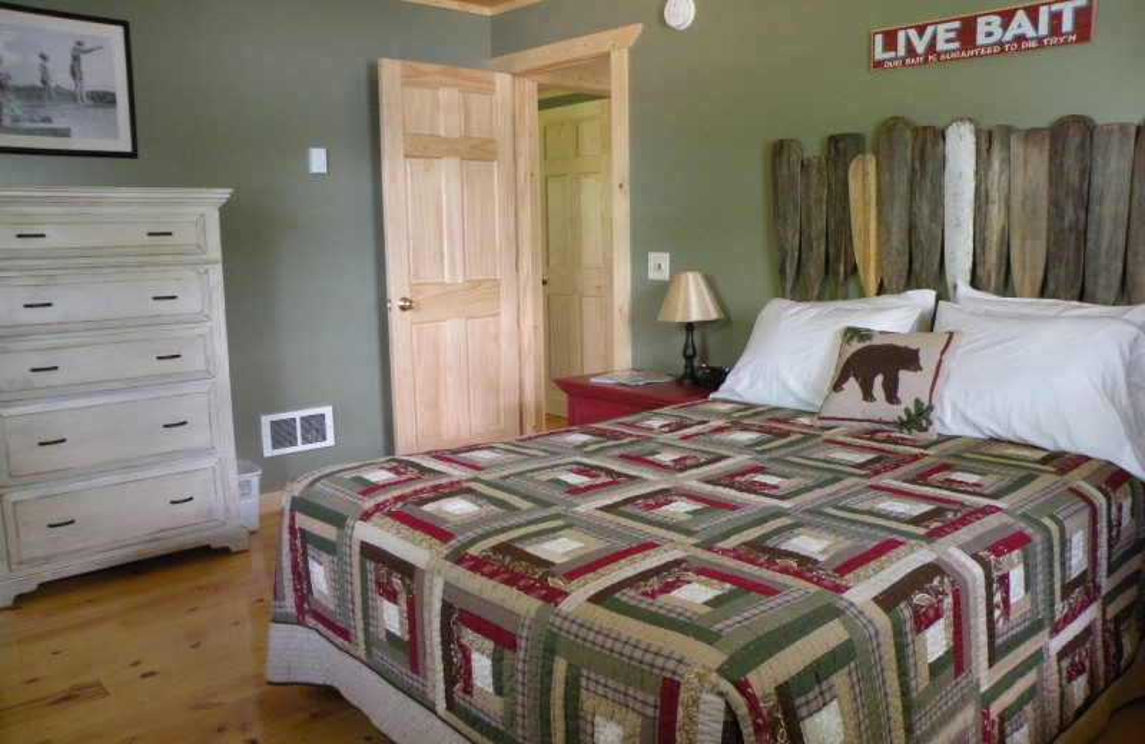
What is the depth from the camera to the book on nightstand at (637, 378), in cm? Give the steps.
Opposite edges: (589, 379), (674, 379)
Physical size across the view ≈ 35.4 cm
Size in the image = 674 - 589 = 85 px
Focal length ≈ 960 px
Distance from the camera = focal length × physical size / size in the image = 960 × 35.4 / 85 = 399.8 cm
